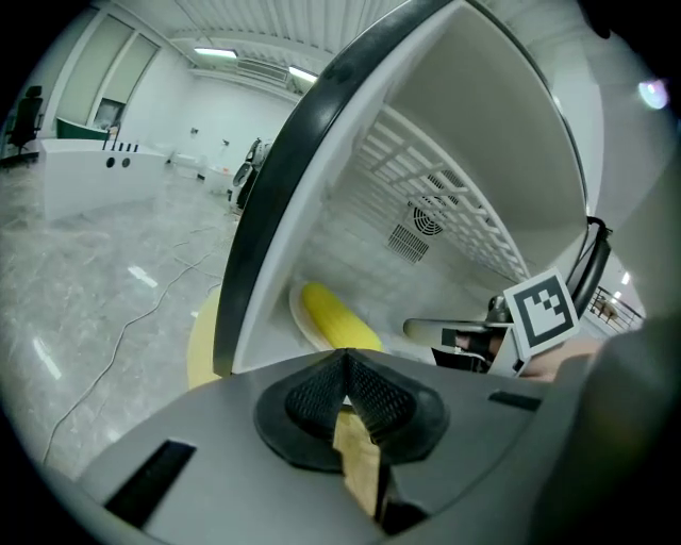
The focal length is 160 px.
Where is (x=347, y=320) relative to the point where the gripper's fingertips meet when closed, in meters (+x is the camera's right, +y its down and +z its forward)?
(-0.001, 0.013, 0.102)

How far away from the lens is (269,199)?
2.85 inches

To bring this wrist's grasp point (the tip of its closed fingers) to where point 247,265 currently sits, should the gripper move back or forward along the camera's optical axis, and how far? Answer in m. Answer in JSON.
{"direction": "back", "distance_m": 0.025}

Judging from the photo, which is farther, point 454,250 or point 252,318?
point 454,250

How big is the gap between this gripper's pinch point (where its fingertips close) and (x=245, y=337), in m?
0.08

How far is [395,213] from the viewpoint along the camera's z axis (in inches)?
11.16

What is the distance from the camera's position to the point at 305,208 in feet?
0.27

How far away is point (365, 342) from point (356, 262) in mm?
166

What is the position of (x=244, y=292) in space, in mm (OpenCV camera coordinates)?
(-62, 13, 92)

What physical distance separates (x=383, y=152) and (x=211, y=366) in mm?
325

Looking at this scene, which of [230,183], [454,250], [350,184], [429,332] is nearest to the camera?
[429,332]

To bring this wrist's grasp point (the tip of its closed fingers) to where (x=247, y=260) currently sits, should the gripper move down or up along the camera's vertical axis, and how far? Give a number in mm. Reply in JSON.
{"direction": "up", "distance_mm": 60}

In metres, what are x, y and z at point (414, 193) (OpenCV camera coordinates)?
(0.106, -0.116, 0.212)

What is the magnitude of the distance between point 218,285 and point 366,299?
1.26 meters

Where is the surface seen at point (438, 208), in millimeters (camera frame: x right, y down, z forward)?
(141, -93, 205)

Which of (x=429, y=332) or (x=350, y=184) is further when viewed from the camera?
(x=350, y=184)

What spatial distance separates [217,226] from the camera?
1.73 metres

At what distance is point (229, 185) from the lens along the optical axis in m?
2.59

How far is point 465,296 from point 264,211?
16.20 inches

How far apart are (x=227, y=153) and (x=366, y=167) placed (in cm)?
421.6

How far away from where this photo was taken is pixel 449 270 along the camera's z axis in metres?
0.34

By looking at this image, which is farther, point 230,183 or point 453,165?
point 230,183

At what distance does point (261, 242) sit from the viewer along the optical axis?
3.16 inches

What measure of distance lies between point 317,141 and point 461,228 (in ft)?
0.81

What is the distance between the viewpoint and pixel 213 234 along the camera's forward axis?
5.044 feet

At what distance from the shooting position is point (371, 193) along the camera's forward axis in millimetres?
267

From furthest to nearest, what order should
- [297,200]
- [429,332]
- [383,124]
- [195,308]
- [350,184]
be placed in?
[195,308] > [350,184] > [429,332] > [383,124] > [297,200]
